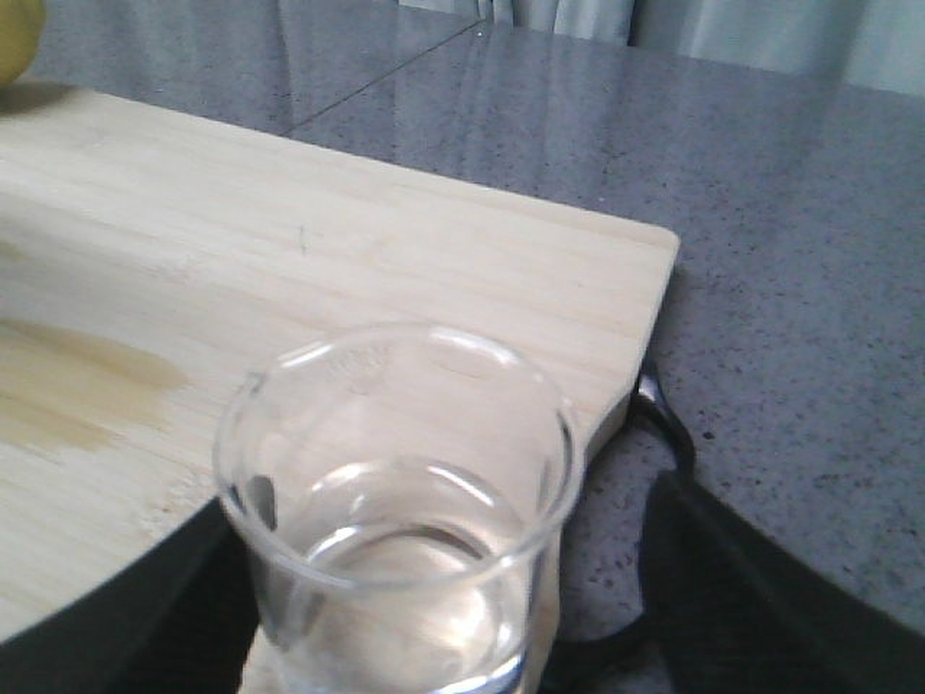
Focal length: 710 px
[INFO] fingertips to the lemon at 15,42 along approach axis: 24.6 cm
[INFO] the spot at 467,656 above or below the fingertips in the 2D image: Below
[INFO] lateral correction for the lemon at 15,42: Left: 19.9 cm
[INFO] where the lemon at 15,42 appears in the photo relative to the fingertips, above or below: Above
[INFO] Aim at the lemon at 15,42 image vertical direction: Up
